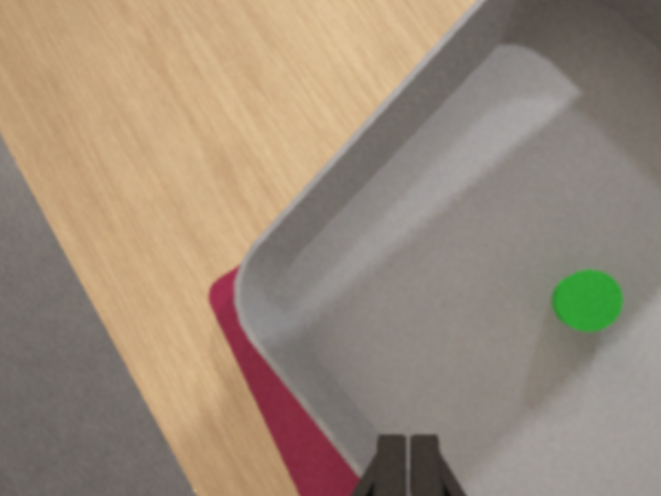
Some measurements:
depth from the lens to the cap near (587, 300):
17.5 cm
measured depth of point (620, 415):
18.9 cm
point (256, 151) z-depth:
29.4 cm
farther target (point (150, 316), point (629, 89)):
point (150, 316)
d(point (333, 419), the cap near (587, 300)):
13.2 cm
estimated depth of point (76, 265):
34.4 cm
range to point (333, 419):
21.6 cm
